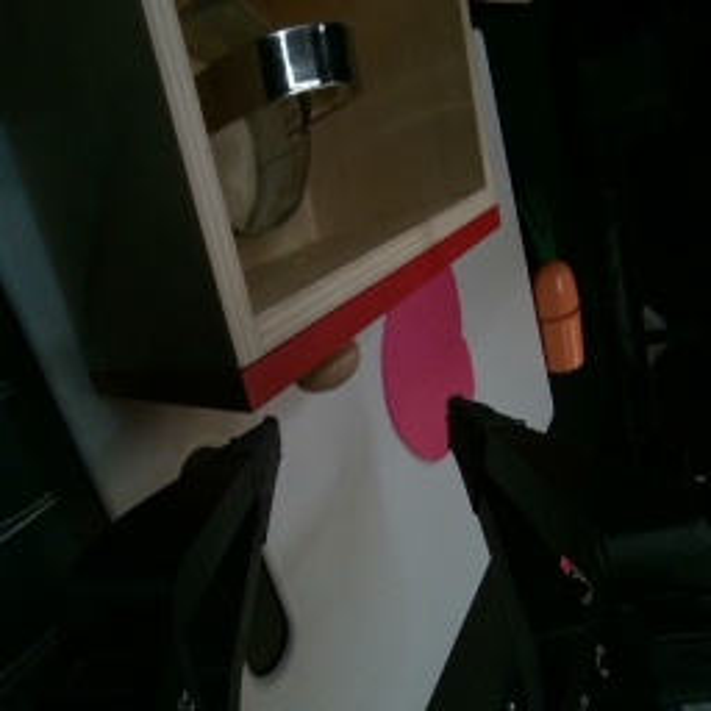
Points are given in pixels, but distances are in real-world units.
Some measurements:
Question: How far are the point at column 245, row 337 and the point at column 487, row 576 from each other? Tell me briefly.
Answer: Roughly 307 mm in a straight line.

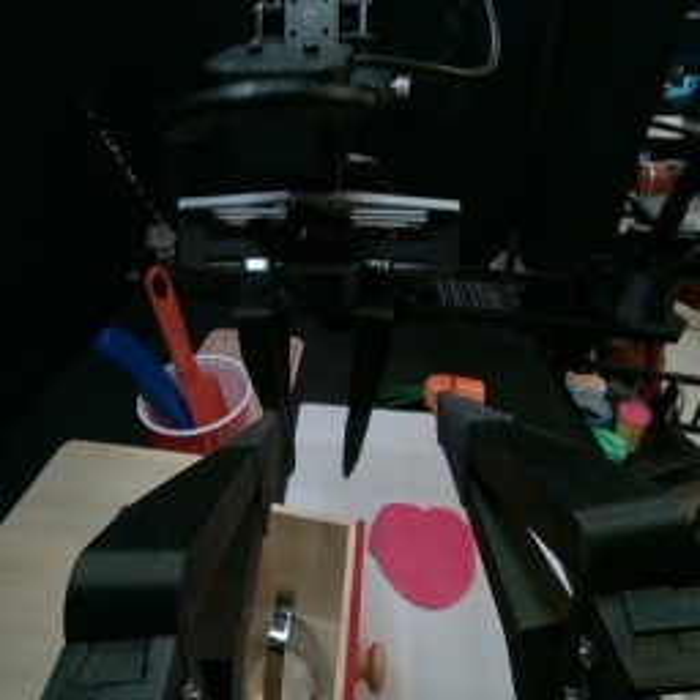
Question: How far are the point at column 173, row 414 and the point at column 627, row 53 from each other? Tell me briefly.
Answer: Roughly 989 mm in a straight line.

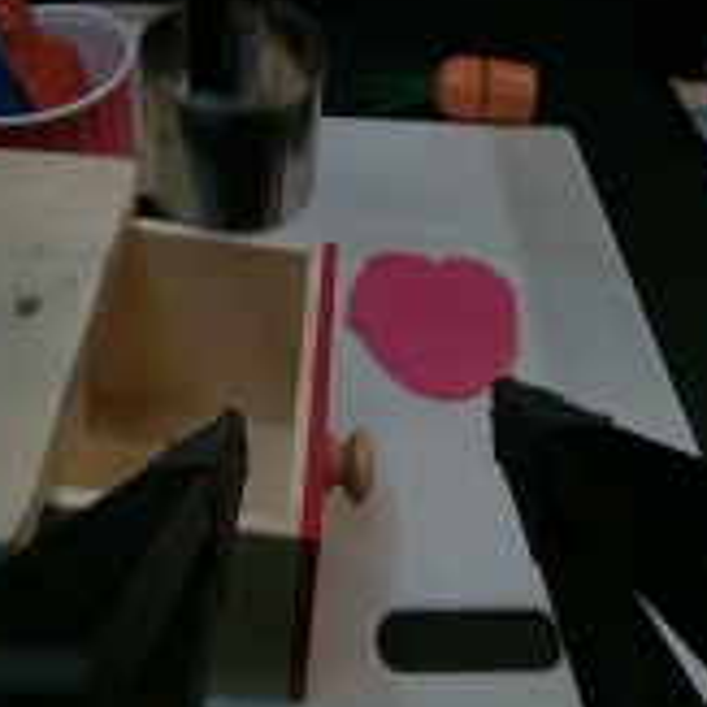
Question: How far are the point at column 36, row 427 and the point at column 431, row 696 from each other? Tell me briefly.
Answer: Roughly 172 mm in a straight line.

